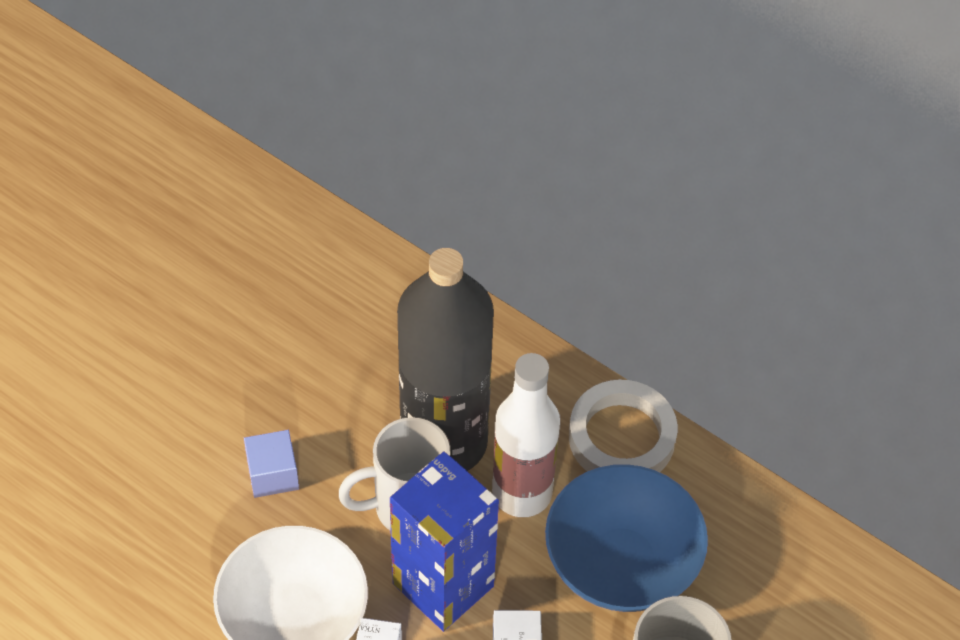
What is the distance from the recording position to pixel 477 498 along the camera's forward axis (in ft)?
5.795

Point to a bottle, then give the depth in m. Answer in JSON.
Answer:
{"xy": [447, 355], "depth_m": 1.791}

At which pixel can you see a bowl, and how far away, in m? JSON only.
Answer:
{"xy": [290, 587], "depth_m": 1.907}

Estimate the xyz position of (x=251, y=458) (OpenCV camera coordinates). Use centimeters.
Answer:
(-22.2, 13.5, 193.7)

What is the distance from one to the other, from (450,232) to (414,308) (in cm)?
148.0

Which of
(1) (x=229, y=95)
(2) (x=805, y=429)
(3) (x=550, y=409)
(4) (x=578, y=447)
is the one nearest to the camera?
(3) (x=550, y=409)

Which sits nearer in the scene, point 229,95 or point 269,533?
point 269,533

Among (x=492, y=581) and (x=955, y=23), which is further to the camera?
(x=955, y=23)

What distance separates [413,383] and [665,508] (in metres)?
0.287

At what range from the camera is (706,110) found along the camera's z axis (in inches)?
134.13

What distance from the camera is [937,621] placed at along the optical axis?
1.905m

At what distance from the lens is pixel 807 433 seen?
3.061 meters

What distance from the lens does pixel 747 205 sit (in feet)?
10.819

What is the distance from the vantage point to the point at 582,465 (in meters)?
1.987

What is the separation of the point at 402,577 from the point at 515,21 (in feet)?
5.930

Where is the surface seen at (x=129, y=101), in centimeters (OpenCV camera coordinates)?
(-39.3, -24.5, 223.5)

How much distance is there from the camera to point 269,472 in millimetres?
1929

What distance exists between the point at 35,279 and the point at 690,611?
779 millimetres

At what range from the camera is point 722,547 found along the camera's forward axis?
1944 millimetres
